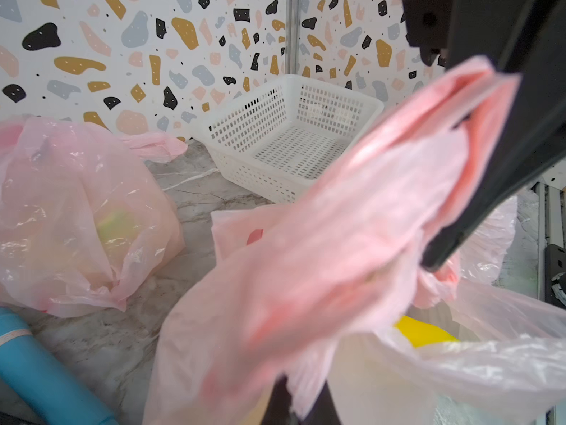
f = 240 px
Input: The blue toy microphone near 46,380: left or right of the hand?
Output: Left!
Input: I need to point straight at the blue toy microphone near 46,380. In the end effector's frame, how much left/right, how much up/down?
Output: 0.246 metres left / 0.146 metres down.
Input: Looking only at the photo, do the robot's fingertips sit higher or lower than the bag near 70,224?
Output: Lower.
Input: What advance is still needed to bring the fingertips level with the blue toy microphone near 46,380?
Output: 0.078 metres forward.
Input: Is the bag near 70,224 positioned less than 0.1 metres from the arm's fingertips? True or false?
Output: false
